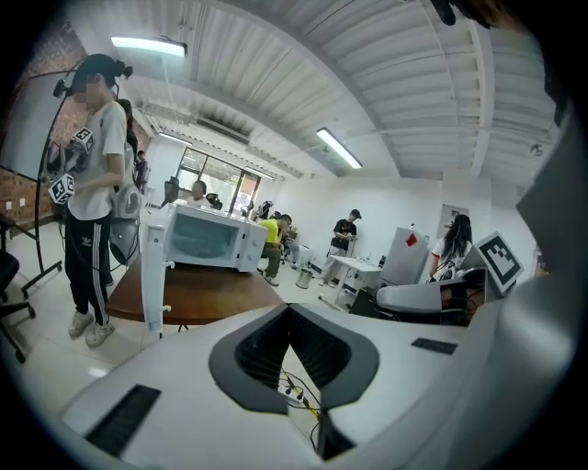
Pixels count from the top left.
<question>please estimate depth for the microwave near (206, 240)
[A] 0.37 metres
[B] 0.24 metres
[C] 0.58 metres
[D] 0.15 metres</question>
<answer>C</answer>
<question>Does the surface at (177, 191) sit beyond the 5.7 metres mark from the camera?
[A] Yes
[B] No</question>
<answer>B</answer>
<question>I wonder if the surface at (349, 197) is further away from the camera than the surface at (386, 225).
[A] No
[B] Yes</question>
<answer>B</answer>
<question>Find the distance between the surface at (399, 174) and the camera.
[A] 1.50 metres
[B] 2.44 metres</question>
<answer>B</answer>
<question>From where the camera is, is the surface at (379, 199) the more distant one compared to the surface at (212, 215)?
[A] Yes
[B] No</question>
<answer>A</answer>
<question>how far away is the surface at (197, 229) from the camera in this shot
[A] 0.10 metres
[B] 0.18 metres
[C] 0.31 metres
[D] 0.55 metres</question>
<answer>D</answer>
